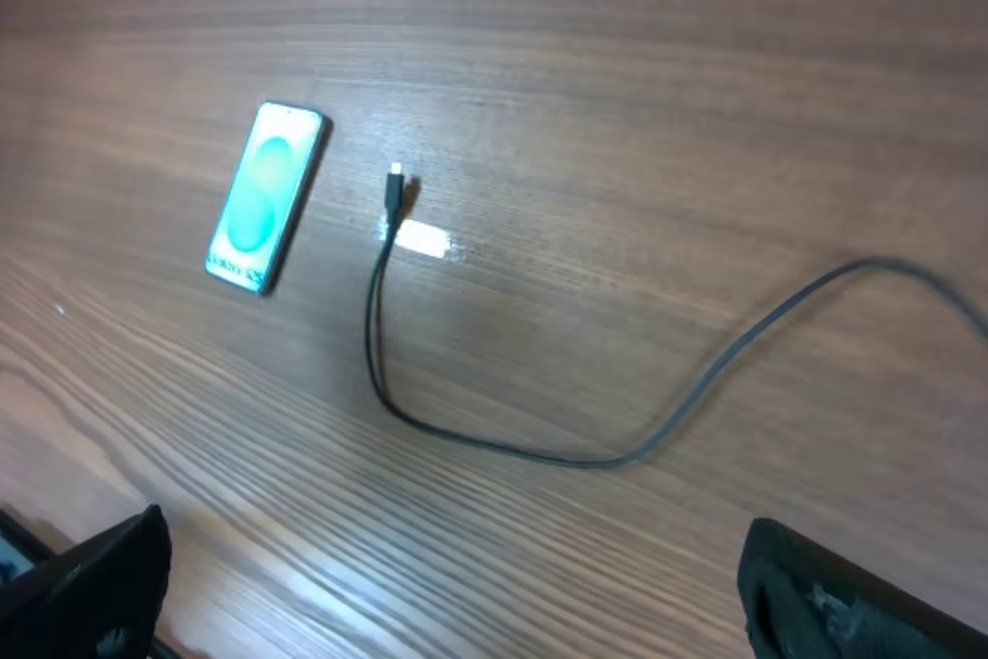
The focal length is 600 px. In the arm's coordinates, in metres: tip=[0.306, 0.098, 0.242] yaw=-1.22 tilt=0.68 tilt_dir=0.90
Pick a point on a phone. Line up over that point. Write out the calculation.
Phone: pixel (255, 226)
Spot straight below the gripper: (638, 452)
Error right in the picture ≈ -0.275 m
Error up in the picture ≈ 0.161 m
Picture right, in the arm's axes = (cos(yaw), sin(yaw)) = (cos(-1.22), sin(-1.22)) = (0.344, -0.939)
Picture up, in the arm's axes = (-sin(yaw), cos(yaw)) = (0.939, 0.344)
Move = error right × picture right + error up × picture up = -0.275 × (0.344, -0.939) + 0.161 × (0.939, 0.344) = (0.057, 0.314) m
Goal = tip + move = (0.306, 0.098) + (0.057, 0.314) = (0.363, 0.412) m
Length of the move = √(0.057² + 0.314²) = 0.319 m
Lined up before the move (within 0.02 m)? 0.319 ≥ 0.02, so no
